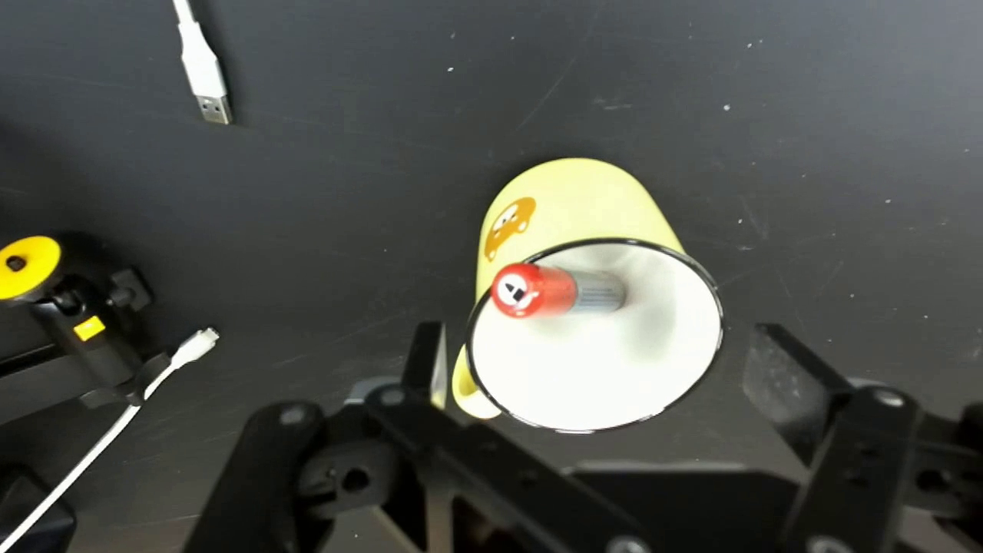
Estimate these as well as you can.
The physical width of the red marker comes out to 0.015 metres.
